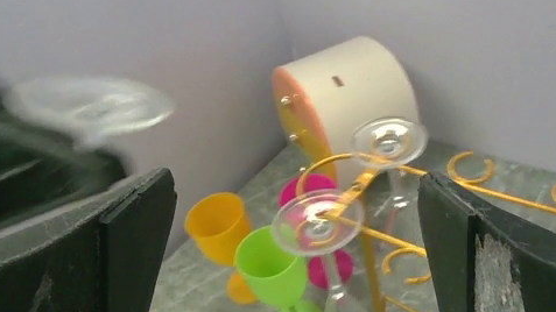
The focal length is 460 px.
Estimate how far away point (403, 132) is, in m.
0.417
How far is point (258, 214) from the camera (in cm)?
85.7
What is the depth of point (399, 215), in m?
0.781
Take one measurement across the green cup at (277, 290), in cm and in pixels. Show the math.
True span ≈ 6.6 cm
Edges: (260, 300), (306, 274)
Apparent span = √((306 - 260)² + (300 - 274)²) = 53 px
